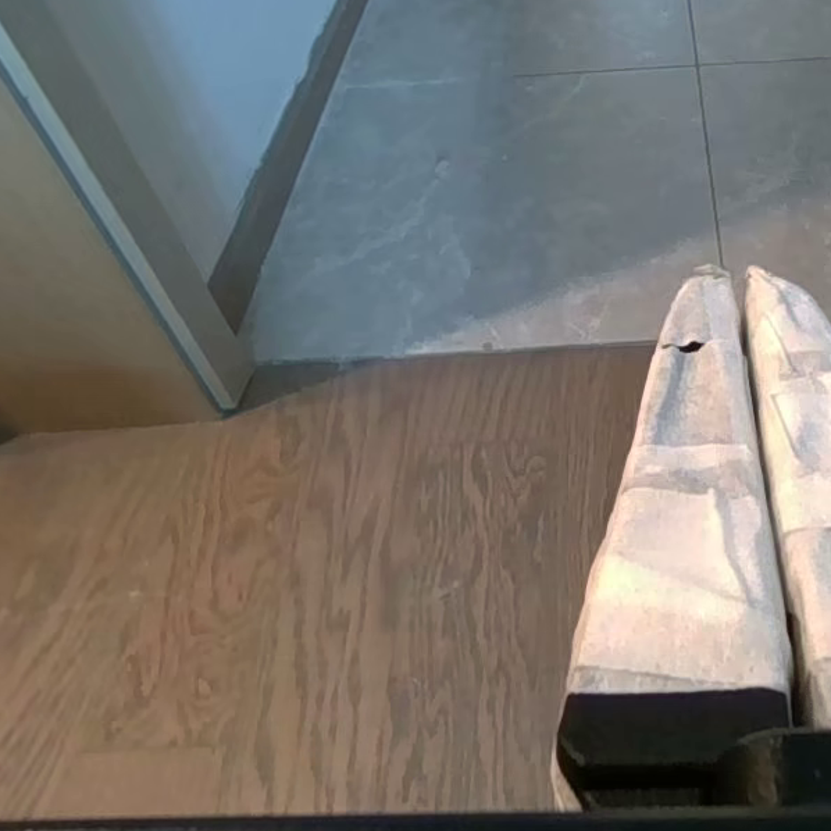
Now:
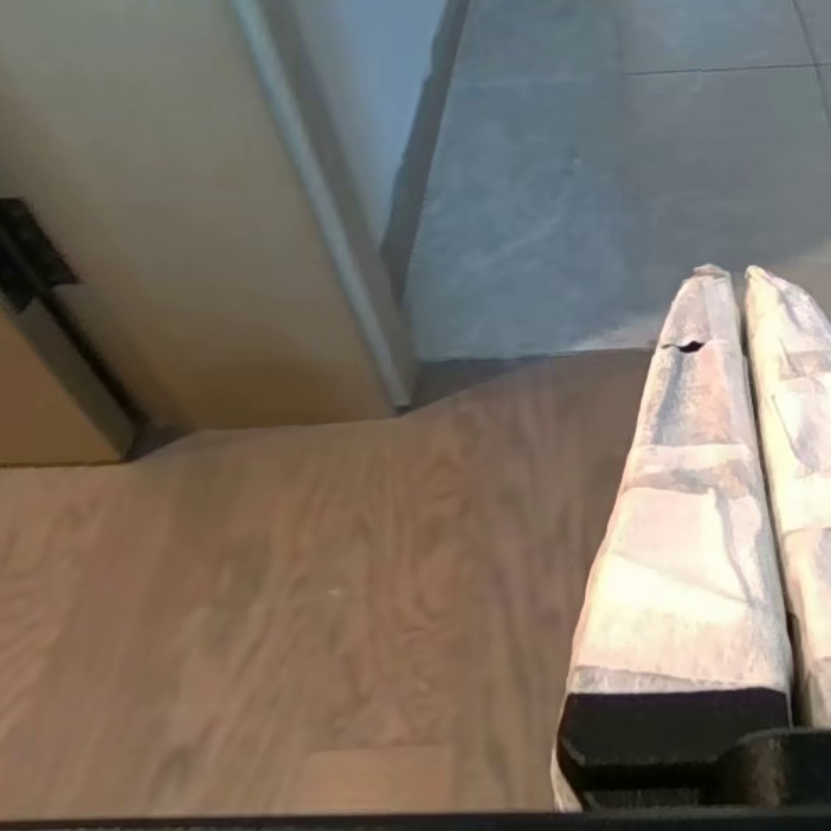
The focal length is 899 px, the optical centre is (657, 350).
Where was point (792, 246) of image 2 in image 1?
[644, 249]
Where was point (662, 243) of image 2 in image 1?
[515, 246]
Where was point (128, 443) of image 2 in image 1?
out of view
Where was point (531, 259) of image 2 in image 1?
[382, 262]
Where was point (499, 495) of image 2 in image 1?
[310, 498]
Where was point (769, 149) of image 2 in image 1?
[636, 151]
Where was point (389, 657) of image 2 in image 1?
[176, 659]
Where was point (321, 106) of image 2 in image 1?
[103, 114]
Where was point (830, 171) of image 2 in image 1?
[693, 173]
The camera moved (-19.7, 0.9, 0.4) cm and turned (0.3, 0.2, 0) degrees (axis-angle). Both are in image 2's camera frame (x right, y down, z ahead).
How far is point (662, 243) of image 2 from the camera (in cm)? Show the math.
Same point in image 1: (515, 246)
Lens distortion: small
With the camera's turn undone = (515, 246) rotated by (-0.3, -0.2, 0) degrees = (512, 251)
Disparity in x = 512 − 662 = -150 px
Pixels from centre = 512 − 657 = -145 px
Depth = (focal length × move right − pixels from centre × move ahead) / disparity = (899 × (-19.7) − (-145) × 0.4) / (-150) = (-17710.3 − (-58)) / (-150) = -17652.3 / (-150) = 117.7 cm
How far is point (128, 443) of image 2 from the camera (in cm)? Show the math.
Same point in image 1: out of view, so can't triangulate
Estimated depth ≈ 94.0 cm
